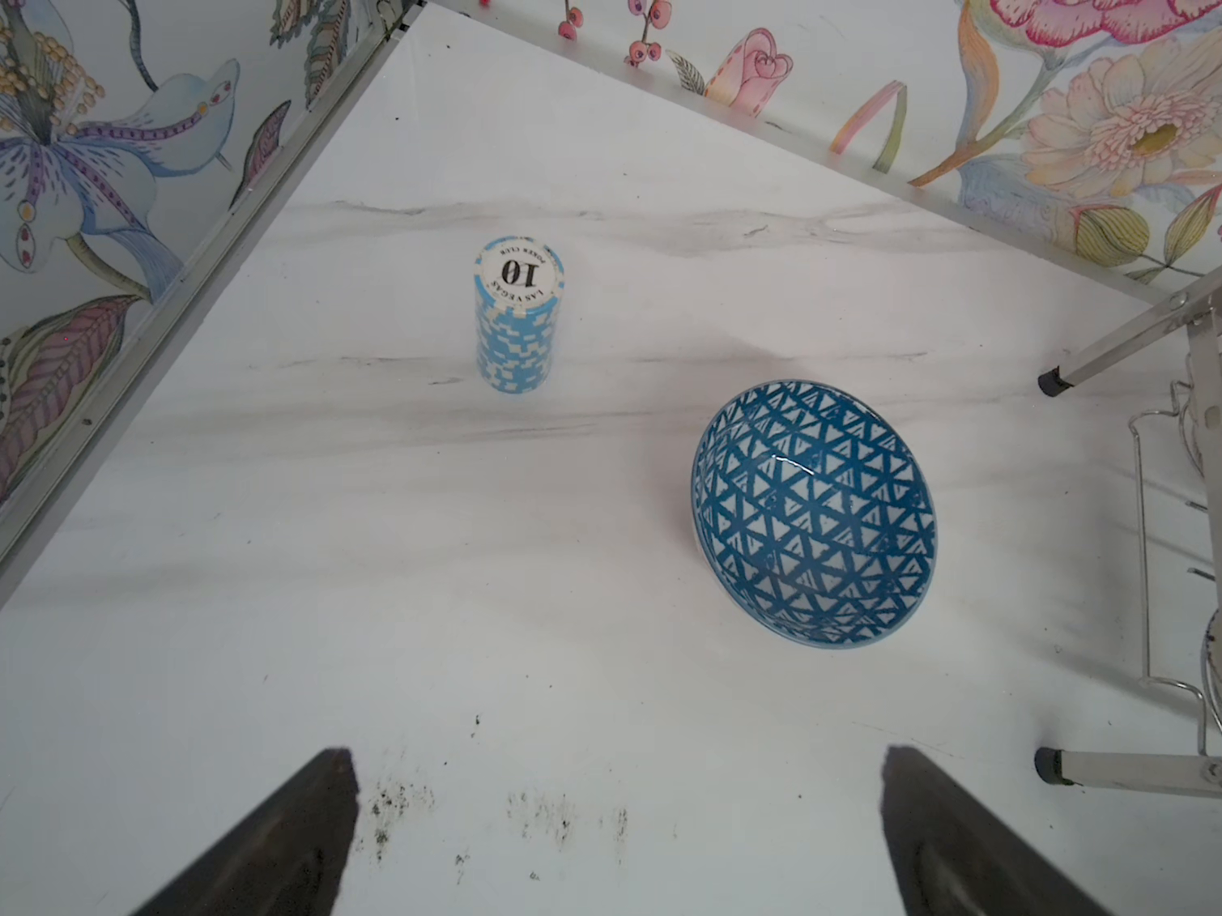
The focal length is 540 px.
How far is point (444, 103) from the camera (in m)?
0.36
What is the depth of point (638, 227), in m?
0.35
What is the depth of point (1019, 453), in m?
0.35
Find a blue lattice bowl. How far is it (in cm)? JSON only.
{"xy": [815, 517], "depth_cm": 29.1}
